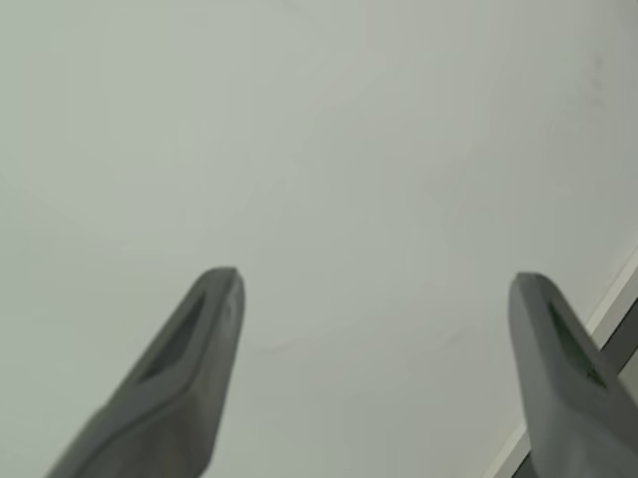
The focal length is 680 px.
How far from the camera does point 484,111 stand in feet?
1.92

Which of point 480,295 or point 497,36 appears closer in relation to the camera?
point 497,36

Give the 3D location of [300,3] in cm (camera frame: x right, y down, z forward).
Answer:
(-1.6, -18.6, 53.6)

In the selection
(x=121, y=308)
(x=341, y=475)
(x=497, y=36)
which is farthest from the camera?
(x=341, y=475)

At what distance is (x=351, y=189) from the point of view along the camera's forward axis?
0.61 meters

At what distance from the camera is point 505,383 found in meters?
0.74

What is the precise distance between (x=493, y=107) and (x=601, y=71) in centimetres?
10.0

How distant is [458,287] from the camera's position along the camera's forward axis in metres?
0.67

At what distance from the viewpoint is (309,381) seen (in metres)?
0.72

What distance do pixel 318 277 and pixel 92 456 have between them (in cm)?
58.4

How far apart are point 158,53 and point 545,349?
1.689ft

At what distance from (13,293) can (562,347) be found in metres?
0.65

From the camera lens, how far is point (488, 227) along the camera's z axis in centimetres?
64.1

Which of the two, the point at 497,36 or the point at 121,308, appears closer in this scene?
the point at 497,36

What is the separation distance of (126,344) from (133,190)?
169mm

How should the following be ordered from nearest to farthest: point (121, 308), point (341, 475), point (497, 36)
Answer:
1. point (497, 36)
2. point (121, 308)
3. point (341, 475)

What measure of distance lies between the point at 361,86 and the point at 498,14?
12.8cm

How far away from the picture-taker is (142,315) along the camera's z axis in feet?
2.19

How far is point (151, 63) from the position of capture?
0.56 metres

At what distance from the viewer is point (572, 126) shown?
23.42 inches

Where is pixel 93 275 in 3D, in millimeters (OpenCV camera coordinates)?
(-210, 34, 646)

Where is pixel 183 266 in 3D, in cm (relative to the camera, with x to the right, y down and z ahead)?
(-12.8, 2.6, 64.5)

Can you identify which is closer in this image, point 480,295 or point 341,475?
point 480,295
